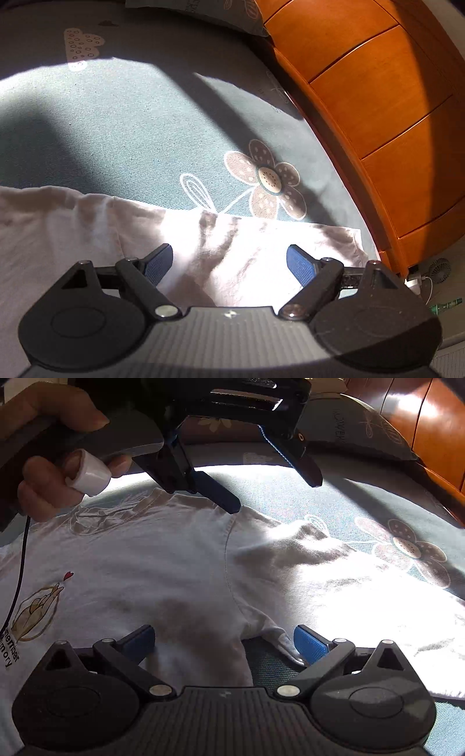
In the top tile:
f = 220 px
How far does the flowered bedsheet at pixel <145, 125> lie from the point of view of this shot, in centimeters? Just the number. 22.4
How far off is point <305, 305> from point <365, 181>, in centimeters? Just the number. 54.7
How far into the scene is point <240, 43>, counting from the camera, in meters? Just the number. 0.548
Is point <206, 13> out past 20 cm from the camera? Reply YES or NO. YES
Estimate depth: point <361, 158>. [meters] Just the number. 0.505
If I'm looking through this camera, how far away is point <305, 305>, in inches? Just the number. 2.5
